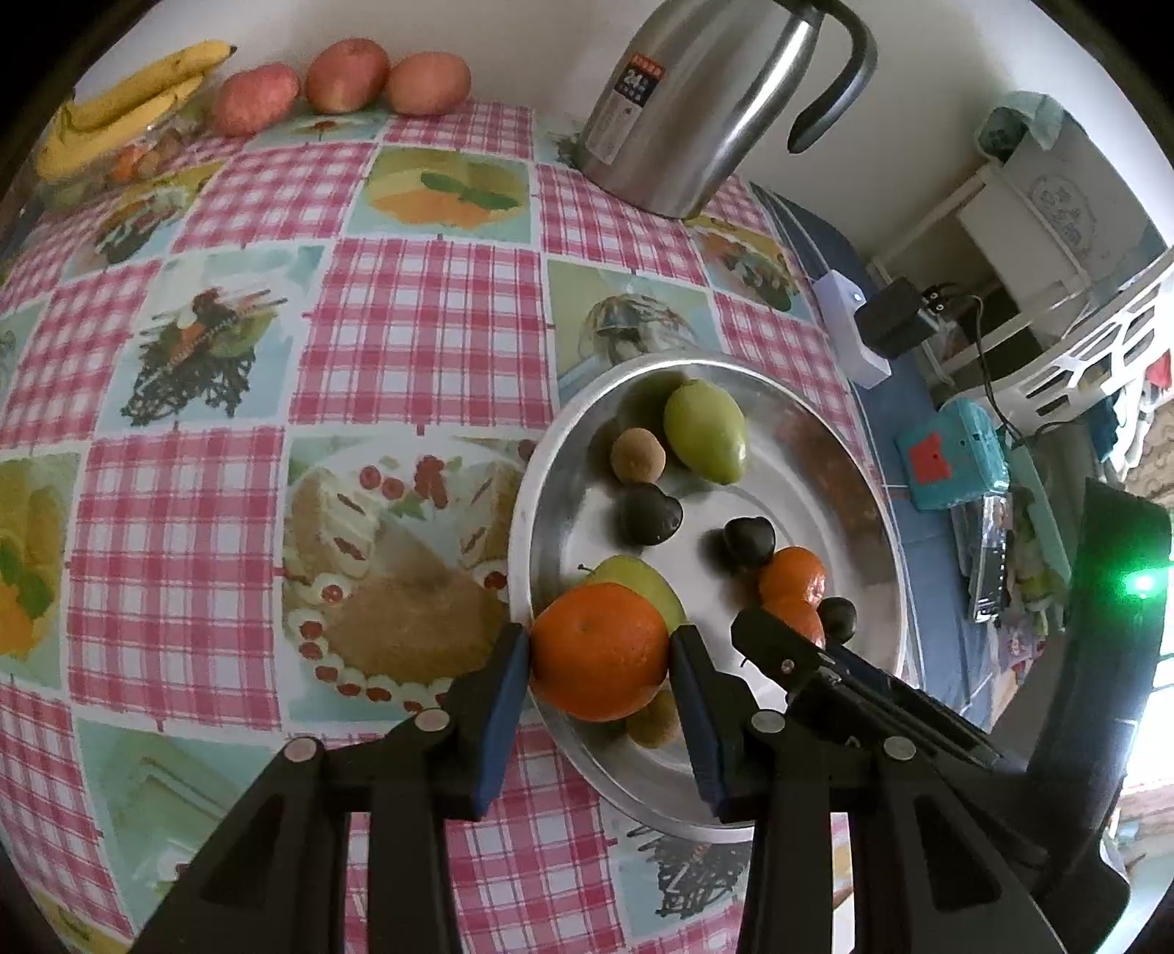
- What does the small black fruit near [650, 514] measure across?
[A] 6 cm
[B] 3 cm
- [B] 3 cm
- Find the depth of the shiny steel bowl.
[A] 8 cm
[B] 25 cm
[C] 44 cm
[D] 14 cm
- [B] 25 cm
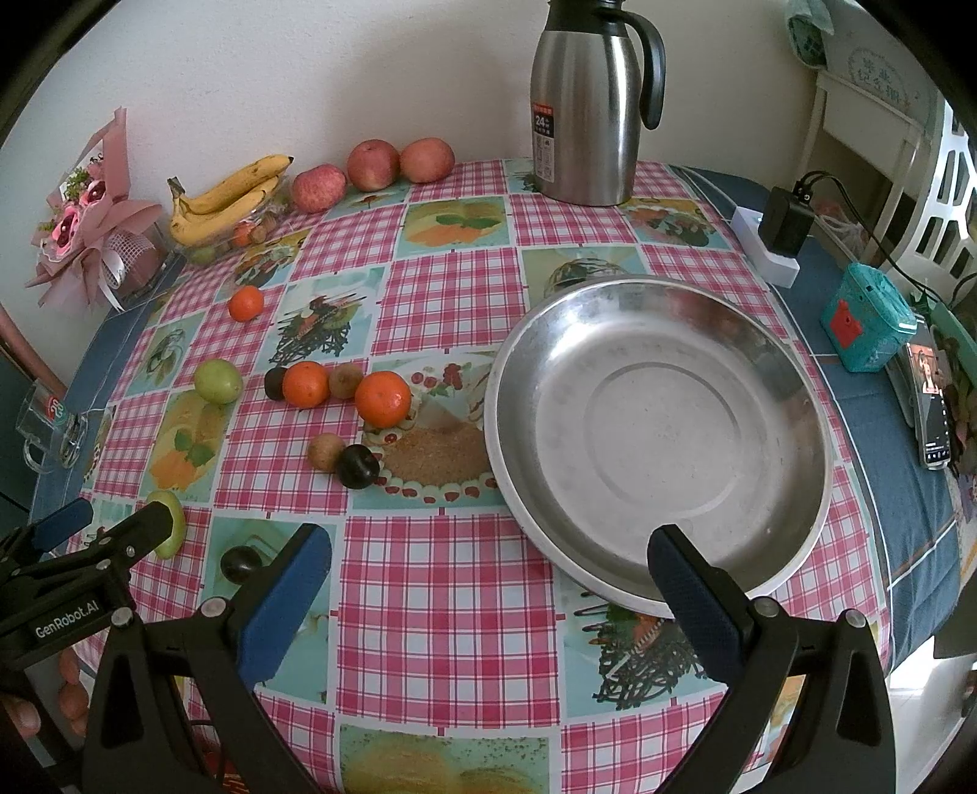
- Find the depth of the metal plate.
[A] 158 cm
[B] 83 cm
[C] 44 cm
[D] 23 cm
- [D] 23 cm
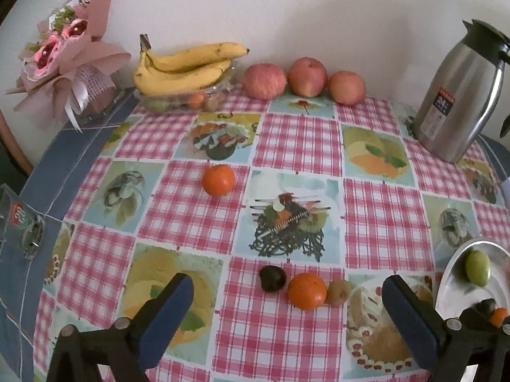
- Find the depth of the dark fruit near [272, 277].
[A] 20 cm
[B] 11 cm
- [A] 20 cm
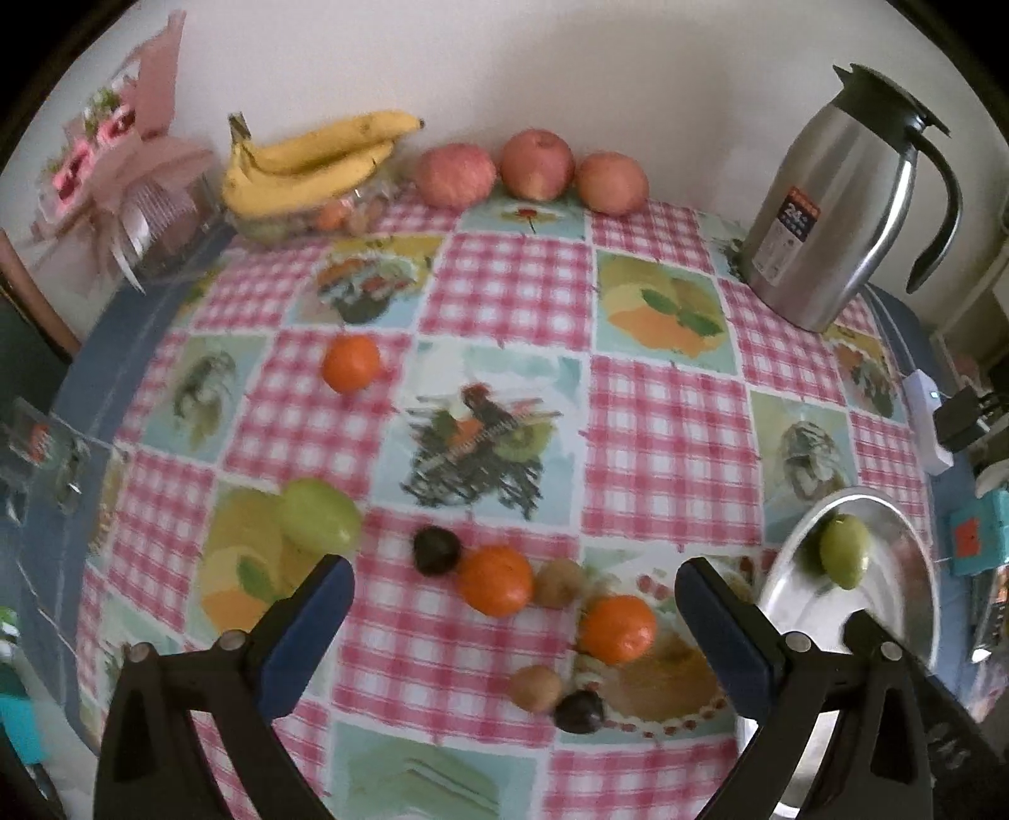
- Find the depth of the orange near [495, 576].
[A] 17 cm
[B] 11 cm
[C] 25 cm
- [A] 17 cm
